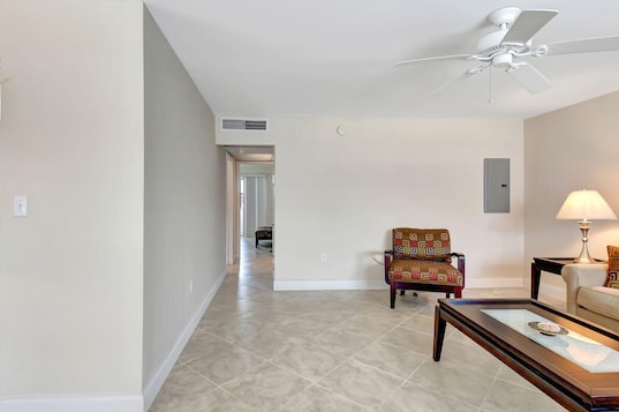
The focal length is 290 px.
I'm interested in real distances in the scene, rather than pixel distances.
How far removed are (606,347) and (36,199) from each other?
307cm

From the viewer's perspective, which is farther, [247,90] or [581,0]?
[247,90]

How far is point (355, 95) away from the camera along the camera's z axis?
3193 millimetres

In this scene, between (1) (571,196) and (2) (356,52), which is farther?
(1) (571,196)

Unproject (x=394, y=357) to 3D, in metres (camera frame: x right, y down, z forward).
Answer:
(0.65, 1.16, 2.27)

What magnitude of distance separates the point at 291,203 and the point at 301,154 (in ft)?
2.29

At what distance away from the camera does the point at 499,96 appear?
10.6 ft

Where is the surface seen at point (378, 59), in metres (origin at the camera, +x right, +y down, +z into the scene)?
(0.55, -1.16, 2.36)

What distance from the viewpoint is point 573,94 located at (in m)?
3.17

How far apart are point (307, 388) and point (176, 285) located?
47.6 inches

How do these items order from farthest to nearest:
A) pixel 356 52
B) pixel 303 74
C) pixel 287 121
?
1. pixel 287 121
2. pixel 303 74
3. pixel 356 52

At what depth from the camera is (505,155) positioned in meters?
4.23

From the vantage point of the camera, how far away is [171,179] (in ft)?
7.00

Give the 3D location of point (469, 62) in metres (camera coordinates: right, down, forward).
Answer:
(1.30, -1.16, 2.43)

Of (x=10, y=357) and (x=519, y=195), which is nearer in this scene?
(x=10, y=357)

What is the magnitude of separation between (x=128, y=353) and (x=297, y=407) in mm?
1003

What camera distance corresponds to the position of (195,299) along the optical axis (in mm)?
2825

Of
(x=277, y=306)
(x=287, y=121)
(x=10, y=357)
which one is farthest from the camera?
(x=287, y=121)

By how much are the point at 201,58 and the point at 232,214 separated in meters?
3.43

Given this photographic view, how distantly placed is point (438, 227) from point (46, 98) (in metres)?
4.26

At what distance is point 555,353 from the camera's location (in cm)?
144

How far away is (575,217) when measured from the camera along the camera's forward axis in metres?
2.99

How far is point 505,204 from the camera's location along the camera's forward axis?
13.8 ft
